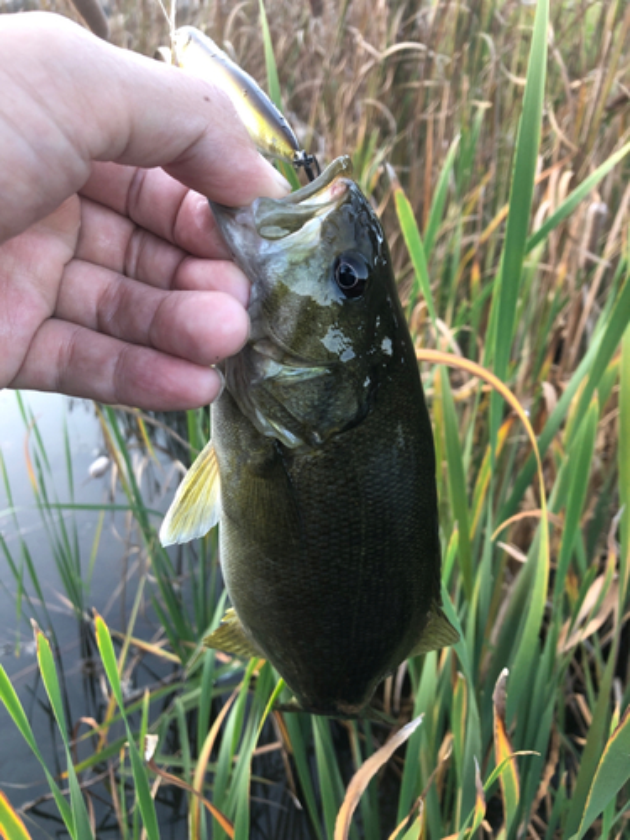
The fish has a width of 3.6 in.
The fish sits 13.5 in from the camera.
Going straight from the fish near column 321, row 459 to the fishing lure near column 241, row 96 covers 5.3 in.
